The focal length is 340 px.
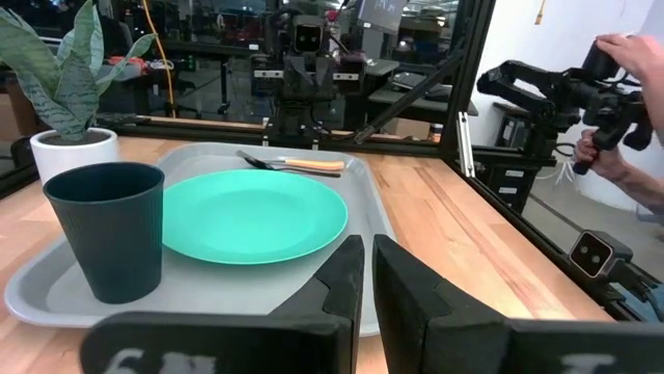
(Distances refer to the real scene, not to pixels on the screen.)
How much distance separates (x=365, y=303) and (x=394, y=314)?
0.26 metres

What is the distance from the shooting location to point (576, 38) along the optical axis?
2681mm

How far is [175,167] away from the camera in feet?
1.89

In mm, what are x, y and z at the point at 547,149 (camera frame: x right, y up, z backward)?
(514, 101, -807)

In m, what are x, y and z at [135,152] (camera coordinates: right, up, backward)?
(-0.380, 0.073, -0.635)

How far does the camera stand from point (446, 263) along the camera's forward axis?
1.349ft

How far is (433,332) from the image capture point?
5.6cm

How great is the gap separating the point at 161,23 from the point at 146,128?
2.84 metres

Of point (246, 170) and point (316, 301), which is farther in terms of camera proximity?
point (246, 170)

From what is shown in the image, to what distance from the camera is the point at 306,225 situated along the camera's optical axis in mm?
446

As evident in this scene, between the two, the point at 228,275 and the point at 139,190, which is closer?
the point at 139,190

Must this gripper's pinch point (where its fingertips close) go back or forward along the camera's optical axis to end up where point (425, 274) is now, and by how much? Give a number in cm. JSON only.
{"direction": "back", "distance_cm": 3.5}

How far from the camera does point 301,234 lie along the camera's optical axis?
0.43 m

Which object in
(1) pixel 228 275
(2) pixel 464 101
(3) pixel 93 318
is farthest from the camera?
(2) pixel 464 101

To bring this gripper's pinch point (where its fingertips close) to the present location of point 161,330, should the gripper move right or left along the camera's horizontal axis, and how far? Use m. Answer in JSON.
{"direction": "left", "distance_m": 0.028}

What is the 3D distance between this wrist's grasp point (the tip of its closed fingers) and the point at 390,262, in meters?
0.03

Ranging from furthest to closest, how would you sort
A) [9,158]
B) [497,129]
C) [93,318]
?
[497,129], [9,158], [93,318]

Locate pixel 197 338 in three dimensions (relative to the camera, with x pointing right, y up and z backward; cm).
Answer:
(-1.4, -1.5, -3.5)

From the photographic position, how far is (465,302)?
63mm

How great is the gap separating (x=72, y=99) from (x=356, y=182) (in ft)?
1.39

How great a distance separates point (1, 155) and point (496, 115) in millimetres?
3385

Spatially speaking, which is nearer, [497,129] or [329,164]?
[329,164]

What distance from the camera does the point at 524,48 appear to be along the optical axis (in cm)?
276.5

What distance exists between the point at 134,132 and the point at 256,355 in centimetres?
81.7

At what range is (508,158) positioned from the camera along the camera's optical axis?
81.3 centimetres

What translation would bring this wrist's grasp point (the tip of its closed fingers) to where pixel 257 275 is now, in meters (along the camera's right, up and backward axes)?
(-0.091, -0.070, -0.241)

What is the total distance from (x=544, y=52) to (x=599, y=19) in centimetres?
42.0
